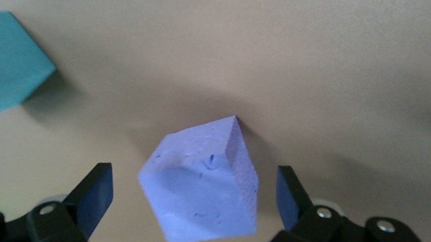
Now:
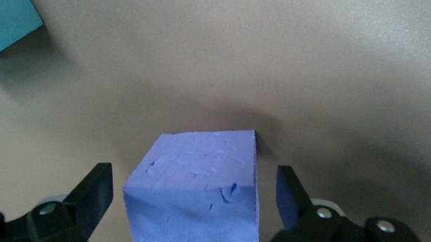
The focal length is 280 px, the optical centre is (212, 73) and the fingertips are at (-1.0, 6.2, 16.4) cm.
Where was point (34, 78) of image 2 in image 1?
[57, 109]
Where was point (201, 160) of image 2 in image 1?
[193, 145]
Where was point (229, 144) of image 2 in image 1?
[214, 129]
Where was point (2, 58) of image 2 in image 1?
[32, 98]
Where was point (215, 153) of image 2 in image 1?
[203, 138]
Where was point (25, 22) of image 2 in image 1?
[42, 68]
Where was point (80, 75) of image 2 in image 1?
[91, 100]
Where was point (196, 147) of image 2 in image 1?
[190, 137]
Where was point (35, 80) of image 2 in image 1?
[59, 110]
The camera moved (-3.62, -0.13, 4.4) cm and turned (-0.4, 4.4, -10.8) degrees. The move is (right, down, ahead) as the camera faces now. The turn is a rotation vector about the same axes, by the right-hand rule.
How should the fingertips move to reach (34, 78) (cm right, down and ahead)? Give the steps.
Match in image 1: (57, 109)
Lens distortion: small
With the camera's turn undone = (57, 109) rotated by (0.4, -4.4, 10.8) degrees = (24, 76)
Shift in x = 24 - 34 = -10 px
Pixels from centre = 24 - 212 = -188 px
Depth = (focal length × move right - pixels from centre × move ahead) / shift = (280 × (-3.62) - (-188) × 4.4) / (-10) = (-1013.6 - (-827.2)) / (-10) = -186.4 / (-10) = 18.6 cm
Right of the camera ≈ -12.0 cm
Down from the camera ≈ 0.3 cm
From the fingertips = (right, down, depth) - fingertips = (-12.0, 0.3, 18.6) - (-1.0, 6.2, 16.4) = (-11.0, -5.9, 2.2) cm
Would closing now pinch that exact spot? no
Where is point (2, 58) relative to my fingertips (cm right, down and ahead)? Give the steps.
Match in image 1: (32, 98)
Lens distortion: small
With the camera's turn undone = (32, 98) rotated by (0.4, -4.4, 10.8) degrees = (-1, 59)
Shift in x = -1 - 2 = -3 px, too small to triangulate
Estimated depth ≈ 18.7 cm
Right of the camera ≈ -14.2 cm
Down from the camera ≈ -1.0 cm
From the fingertips = (right, down, depth) - fingertips = (-14.2, -1.0, 18.7) - (-1.0, 6.2, 16.4) = (-13.2, -7.2, 2.3) cm
Would closing now pinch that exact spot? no
